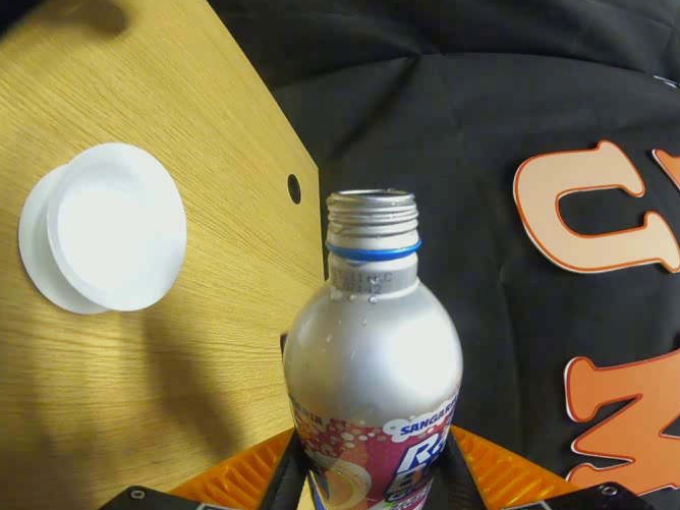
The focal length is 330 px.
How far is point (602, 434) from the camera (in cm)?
37.9
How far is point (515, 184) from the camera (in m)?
0.582
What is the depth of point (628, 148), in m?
0.531
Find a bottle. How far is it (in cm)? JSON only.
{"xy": [373, 347], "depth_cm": 9.0}
